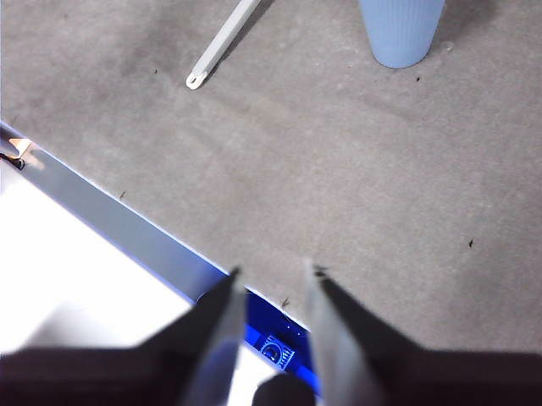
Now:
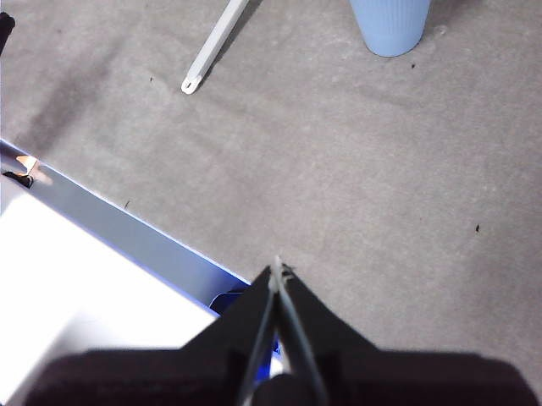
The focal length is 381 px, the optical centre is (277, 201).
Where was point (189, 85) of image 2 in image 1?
[194, 81]
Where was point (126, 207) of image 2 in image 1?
[121, 198]
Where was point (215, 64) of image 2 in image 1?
[222, 62]
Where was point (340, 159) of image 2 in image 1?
[340, 165]
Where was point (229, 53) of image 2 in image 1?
[237, 52]
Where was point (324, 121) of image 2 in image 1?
[327, 127]
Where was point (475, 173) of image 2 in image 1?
[472, 189]
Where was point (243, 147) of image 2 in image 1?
[244, 146]
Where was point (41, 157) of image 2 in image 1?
[38, 141]
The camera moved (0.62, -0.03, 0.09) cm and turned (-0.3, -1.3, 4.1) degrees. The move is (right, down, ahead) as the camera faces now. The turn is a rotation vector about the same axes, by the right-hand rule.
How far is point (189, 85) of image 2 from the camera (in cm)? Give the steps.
Same point in image 1: (194, 81)
Lens distortion: small
Without the rotation = (194, 81) rotated by (0.3, 1.3, -4.1) degrees = (194, 85)
Parallax in x = 194 - 189 = 5 px, too small to triangulate
Estimated depth ~ 45.0 cm
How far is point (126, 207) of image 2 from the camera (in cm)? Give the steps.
Same point in image 1: (121, 198)
Lens distortion: small
Without the rotation = (121, 198) rotated by (0.3, 1.3, -4.1) degrees = (131, 207)
Parallax in x = 131 - 126 = 5 px, too small to triangulate
Estimated depth ~ 42.9 cm
